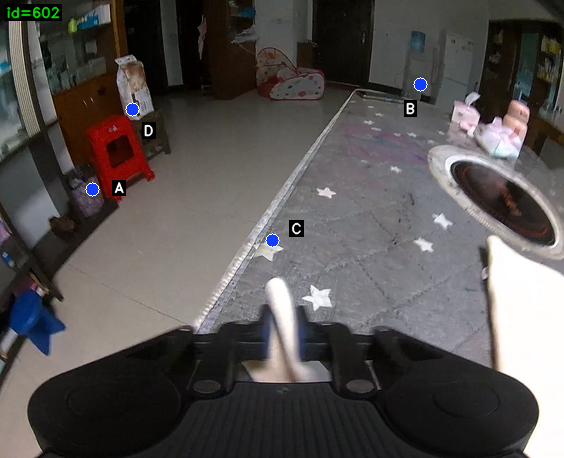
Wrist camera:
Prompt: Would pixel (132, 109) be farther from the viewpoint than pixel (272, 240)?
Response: yep

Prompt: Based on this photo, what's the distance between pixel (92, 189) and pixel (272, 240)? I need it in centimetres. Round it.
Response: Close to 143cm.

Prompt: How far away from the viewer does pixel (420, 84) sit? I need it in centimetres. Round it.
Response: Estimated at 325cm.

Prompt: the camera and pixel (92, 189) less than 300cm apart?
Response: yep

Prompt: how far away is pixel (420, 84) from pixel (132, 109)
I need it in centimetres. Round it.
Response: The distance is about 416cm.

